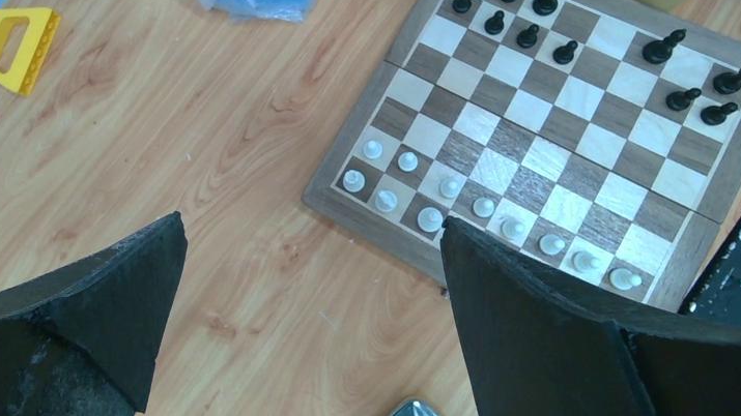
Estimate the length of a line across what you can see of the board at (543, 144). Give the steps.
Real size ≈ 28.6 cm
Edge pixels: (373, 77), (721, 215)
Size in pixels = √((721 - 373)² + (215 - 77)²) = 374 px
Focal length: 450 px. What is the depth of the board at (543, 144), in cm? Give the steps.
Depth = focal length × real size / size in pixels = 450 × 28.6 / 374 = 34.4 cm
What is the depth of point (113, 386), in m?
0.10
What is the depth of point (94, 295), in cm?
8.7
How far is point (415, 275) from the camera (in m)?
0.38
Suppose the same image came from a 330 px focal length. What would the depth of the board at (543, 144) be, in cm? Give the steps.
Depth = focal length × real size / size in pixels = 330 × 28.6 / 374 = 25.2 cm
